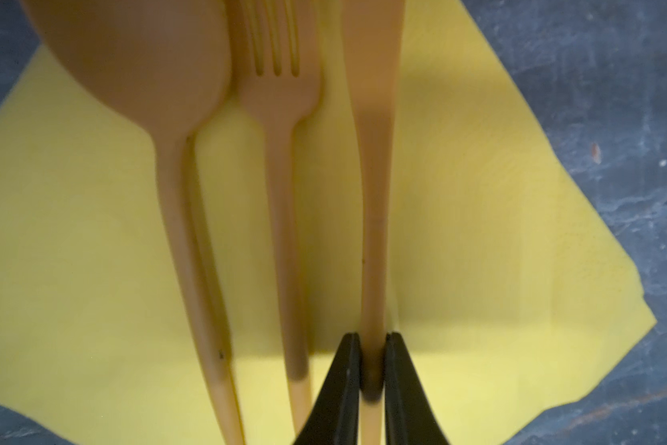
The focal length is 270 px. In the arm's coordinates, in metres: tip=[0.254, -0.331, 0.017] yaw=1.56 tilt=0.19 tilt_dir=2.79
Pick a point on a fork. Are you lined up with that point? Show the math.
Fork: pixel (273, 22)
Going straight down, the gripper lands at: (368, 351)
Error right in the picture ≈ -0.024 m
Error up in the picture ≈ 0.096 m
Picture right, in the arm's axes = (cos(yaw), sin(yaw)) = (cos(1.56), sin(1.56)) = (0.011, 1.000)
Picture up, in the arm's axes = (-sin(yaw), cos(yaw)) = (-1.000, 0.011)
Move = error right × picture right + error up × picture up = -0.024 × (0.011, 1.000) + 0.096 × (-1.000, 0.011) = (-0.096, -0.023) m
New position = tip + move = (0.254, -0.331) + (-0.096, -0.023) = (0.158, -0.354) m
Distance to move = √((-0.096)² + (-0.023)²) = 0.099 m
Lined up (within 0.02 m)? 0.099 ≥ 0.02, so no
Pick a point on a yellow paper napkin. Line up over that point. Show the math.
Yellow paper napkin: pixel (518, 311)
Going straight down, the gripper lands at: (368, 351)
Error right in the picture ≈ 0.056 m
Error up in the picture ≈ 0.009 m
Picture right, in the arm's axes = (cos(yaw), sin(yaw)) = (cos(1.56), sin(1.56)) = (0.011, 1.000)
Picture up, in the arm's axes = (-sin(yaw), cos(yaw)) = (-1.000, 0.011)
Move = error right × picture right + error up × picture up = 0.056 × (0.011, 1.000) + 0.009 × (-1.000, 0.011) = (-0.008, 0.056) m
New position = tip + move = (0.254, -0.331) + (-0.008, 0.056) = (0.246, -0.275) m
Distance to move = √((-0.008)² + 0.056²) = 0.057 m
Lined up before the move (within 0.02 m)? 0.057 ≥ 0.02, so no
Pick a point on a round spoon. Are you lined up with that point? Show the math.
Round spoon: pixel (131, 22)
Going straight down, the gripper lands at: (368, 351)
Error right in the picture ≈ -0.055 m
Error up in the picture ≈ 0.093 m
Picture right, in the arm's axes = (cos(yaw), sin(yaw)) = (cos(1.56), sin(1.56)) = (0.011, 1.000)
Picture up, in the arm's axes = (-sin(yaw), cos(yaw)) = (-1.000, 0.011)
Move = error right × picture right + error up × picture up = -0.055 × (0.011, 1.000) + 0.093 × (-1.000, 0.011) = (-0.094, -0.054) m
New position = tip + move = (0.254, -0.331) + (-0.094, -0.054) = (0.160, -0.385) m
Distance to move = √((-0.094)² + (-0.054)²) = 0.108 m
Lined up (within 0.02 m)? 0.108 ≥ 0.02, so no
